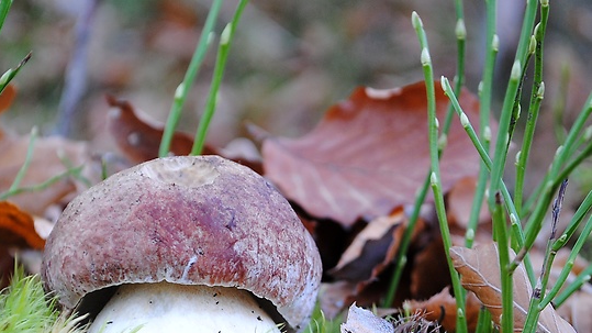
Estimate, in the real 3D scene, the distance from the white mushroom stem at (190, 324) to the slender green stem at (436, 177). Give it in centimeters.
~5.7 cm
